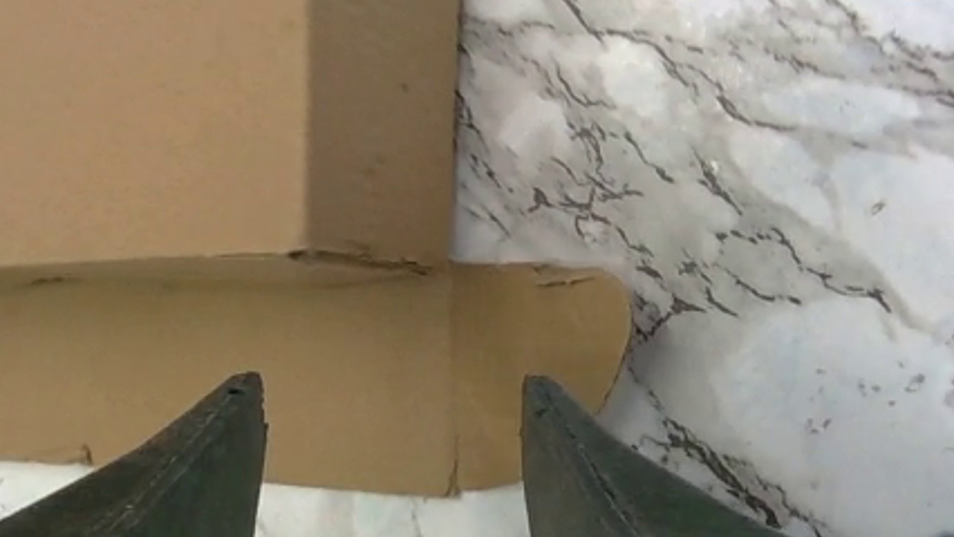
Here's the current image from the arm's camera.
the cardboard at [395, 377] distance along gripper axis: 5 cm
